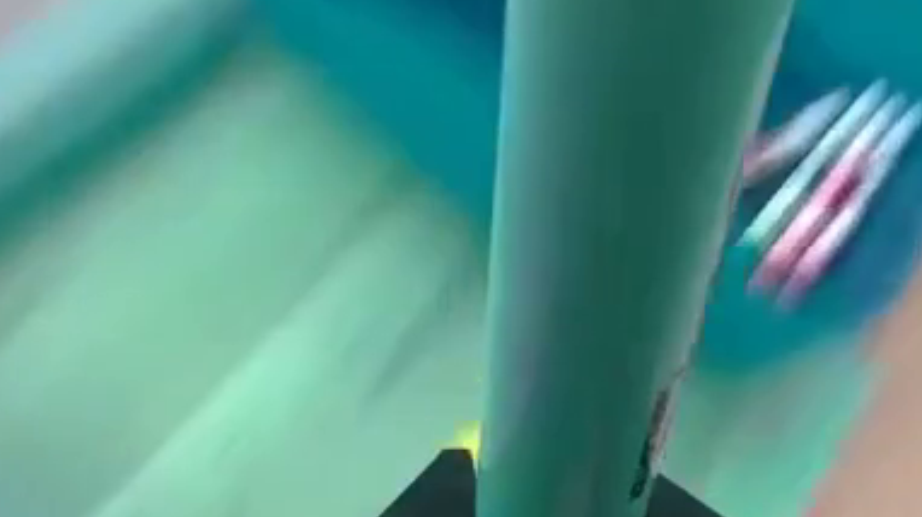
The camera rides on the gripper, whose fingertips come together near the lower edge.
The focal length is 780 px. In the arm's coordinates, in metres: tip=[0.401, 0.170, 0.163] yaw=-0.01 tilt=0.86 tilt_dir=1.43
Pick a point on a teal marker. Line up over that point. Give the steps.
Teal marker: pixel (631, 206)
Spot straight below the gripper: (551, 496)
Offset right in the picture: about -0.009 m (measured parallel to the ground, though from here the point appears right of the landing spot)
Offset up in the picture: about 0.000 m
Picture right, in the arm's axes = (cos(yaw), sin(yaw)) = (cos(-0.01), sin(-0.01)) = (1.000, -0.010)
Picture up, in the arm's axes = (-sin(yaw), cos(yaw)) = (0.010, 1.000)
Move = offset right * picture right + offset up * picture up = -0.009 * (1.000, -0.010) + 0.000 * (0.010, 1.000) = (-0.009, 0.000) m
Target = tip + move = (0.401, 0.170) + (-0.009, 0.000) = (0.392, 0.170) m
Length of the move = sqrt((-0.009)^2 + 0.000^2) = 0.009 m
Already lined up (within 0.02 m)? 0.009 < 0.02, so yes
